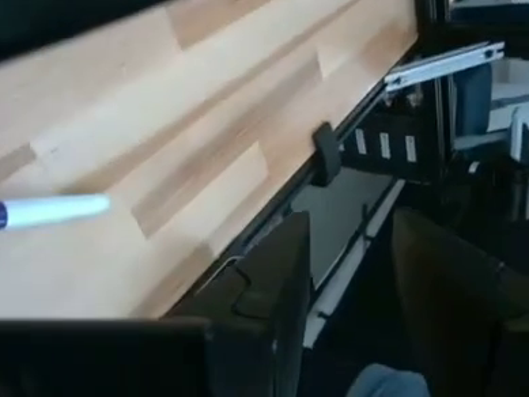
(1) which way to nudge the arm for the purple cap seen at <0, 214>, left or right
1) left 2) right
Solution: 1)
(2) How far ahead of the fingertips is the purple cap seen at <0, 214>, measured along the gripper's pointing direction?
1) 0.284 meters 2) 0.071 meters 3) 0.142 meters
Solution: 2)
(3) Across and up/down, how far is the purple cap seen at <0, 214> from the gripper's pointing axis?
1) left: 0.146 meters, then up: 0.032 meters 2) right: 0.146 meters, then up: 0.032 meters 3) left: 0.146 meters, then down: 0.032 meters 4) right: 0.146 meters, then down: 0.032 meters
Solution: 3)
